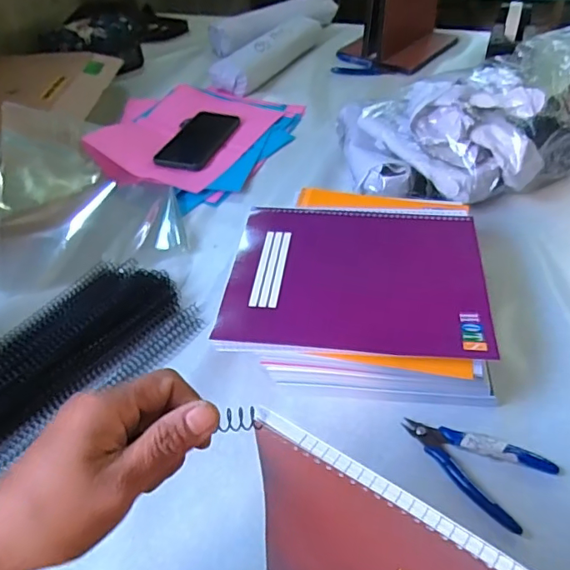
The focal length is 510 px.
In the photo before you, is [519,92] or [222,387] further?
[519,92]

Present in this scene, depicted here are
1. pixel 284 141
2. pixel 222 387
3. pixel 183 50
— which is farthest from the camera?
pixel 183 50

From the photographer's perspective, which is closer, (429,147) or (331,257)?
(331,257)

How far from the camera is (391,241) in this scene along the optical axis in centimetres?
54.2

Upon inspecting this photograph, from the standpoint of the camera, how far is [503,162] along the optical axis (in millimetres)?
636

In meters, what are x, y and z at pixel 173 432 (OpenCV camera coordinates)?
(-0.053, 0.070, 0.243)

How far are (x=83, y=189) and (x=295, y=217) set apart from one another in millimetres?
343

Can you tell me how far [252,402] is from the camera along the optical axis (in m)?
0.483

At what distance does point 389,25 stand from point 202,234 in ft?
1.991

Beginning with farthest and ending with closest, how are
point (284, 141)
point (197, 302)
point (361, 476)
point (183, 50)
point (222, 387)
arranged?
1. point (183, 50)
2. point (284, 141)
3. point (197, 302)
4. point (222, 387)
5. point (361, 476)

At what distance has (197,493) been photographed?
1.421ft

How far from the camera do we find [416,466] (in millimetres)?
436

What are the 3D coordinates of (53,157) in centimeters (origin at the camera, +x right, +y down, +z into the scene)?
(-32.8, -18.0, 72.5)

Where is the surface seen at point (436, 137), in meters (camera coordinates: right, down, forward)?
(0.196, -0.192, 0.663)

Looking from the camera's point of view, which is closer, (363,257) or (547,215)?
(363,257)

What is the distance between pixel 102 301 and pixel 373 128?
0.420m

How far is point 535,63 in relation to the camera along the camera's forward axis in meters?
0.674

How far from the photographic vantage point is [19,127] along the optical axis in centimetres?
72.5

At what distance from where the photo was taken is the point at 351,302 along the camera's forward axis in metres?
0.496

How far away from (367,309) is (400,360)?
0.058 meters

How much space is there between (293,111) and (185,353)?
0.535 m

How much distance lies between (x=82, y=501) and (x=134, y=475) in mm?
24

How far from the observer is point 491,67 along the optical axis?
2.302ft
